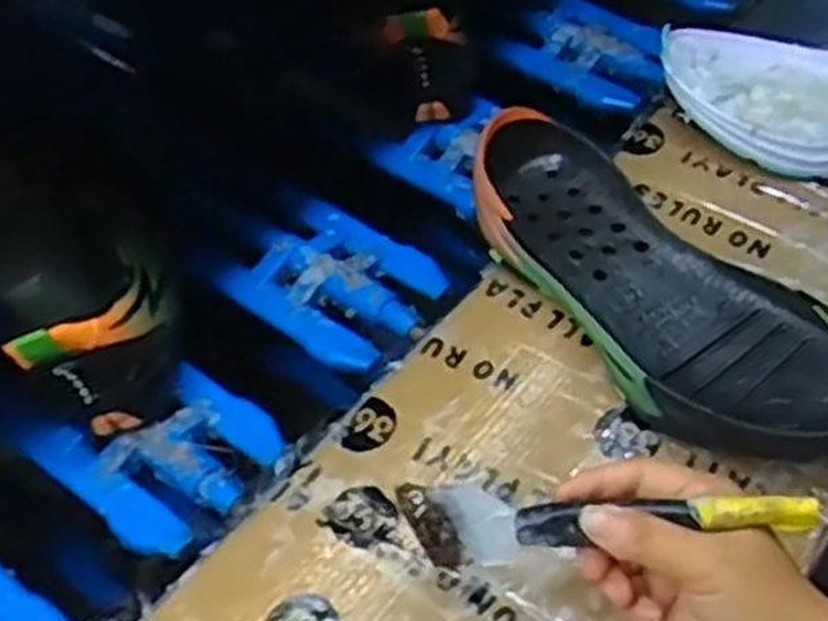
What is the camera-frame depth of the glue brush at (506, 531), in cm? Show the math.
Edge pixels: (406, 520), (823, 520)
Real size across the line of sight ~ 17.8 cm
Size in the image = 823 - 406 = 417 px
Focal length ~ 1030 px
Distance = focal length * real size / size in the image = 1030 * 17.8 / 417 = 44.0 cm
